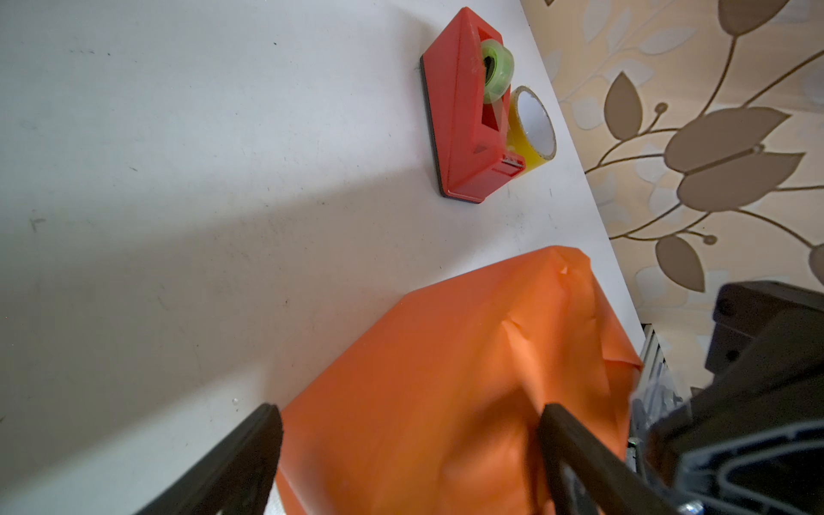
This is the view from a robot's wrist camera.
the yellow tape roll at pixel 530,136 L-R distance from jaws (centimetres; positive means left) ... -14.5
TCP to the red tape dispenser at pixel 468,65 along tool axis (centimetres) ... 24.2
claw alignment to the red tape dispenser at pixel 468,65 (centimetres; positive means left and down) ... -5.5, -11.7
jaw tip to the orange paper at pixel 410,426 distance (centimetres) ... 0.4
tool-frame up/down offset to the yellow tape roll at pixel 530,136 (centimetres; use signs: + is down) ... -5.5
